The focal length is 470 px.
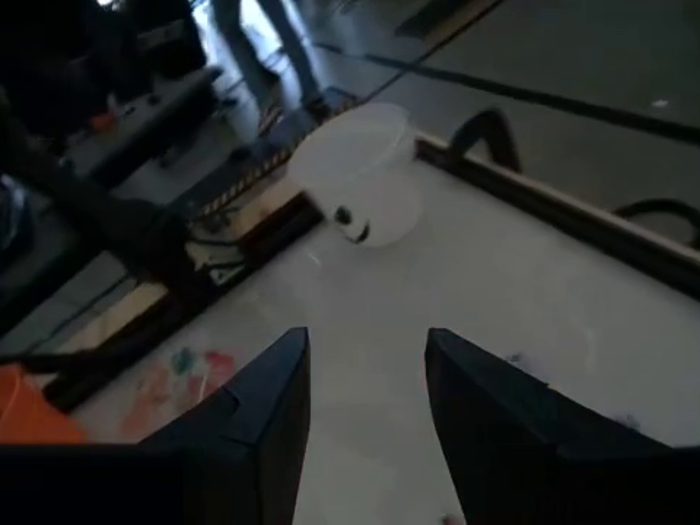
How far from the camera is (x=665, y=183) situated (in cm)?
151.5

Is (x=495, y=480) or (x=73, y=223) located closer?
(x=495, y=480)

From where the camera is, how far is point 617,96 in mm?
1883

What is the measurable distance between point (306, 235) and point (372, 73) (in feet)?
8.330

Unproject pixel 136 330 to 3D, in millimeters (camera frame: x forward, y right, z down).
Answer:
(660, -307, 97)

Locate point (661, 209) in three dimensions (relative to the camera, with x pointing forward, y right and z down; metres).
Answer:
(1.457, 0.932, -0.160)

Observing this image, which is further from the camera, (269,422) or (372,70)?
(372,70)

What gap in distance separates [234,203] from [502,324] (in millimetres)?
536

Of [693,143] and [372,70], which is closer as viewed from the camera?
[693,143]

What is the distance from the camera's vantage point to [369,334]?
490 millimetres

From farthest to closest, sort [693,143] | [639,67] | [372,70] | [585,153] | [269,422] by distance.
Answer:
[372,70] > [639,67] > [585,153] > [693,143] > [269,422]

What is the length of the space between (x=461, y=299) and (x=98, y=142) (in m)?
0.844

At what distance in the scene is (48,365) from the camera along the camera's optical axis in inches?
22.58

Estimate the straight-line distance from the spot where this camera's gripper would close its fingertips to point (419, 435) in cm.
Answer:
31.4

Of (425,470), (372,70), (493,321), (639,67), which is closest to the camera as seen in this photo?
(425,470)

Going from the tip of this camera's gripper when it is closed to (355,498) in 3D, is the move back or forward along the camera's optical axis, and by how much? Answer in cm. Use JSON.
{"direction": "forward", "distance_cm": 27.0}

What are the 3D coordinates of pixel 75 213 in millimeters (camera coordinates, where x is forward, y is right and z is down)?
(555, -334, -59)

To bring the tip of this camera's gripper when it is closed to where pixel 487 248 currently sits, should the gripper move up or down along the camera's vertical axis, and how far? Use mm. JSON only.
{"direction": "up", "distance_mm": 34}

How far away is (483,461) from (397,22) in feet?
12.050

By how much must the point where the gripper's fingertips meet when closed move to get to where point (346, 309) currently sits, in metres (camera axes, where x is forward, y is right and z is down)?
(0.421, -0.010, 0.034)

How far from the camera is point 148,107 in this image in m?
0.954

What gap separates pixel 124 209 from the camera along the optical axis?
0.569 metres

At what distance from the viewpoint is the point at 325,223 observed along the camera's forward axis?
0.663m

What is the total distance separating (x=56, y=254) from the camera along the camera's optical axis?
0.866 m

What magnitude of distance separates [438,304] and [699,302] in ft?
0.683

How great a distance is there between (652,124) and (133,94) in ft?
6.168

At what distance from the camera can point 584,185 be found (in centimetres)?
165.7
